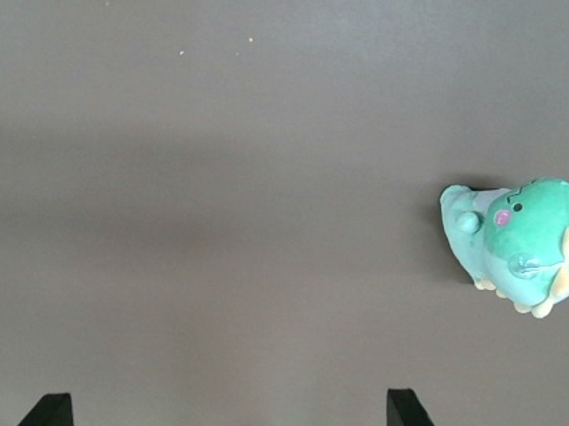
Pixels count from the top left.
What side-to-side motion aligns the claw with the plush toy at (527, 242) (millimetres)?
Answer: Roughly 255 millimetres right.
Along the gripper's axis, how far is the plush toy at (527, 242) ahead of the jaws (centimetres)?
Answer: Roughly 32.2 centimetres.
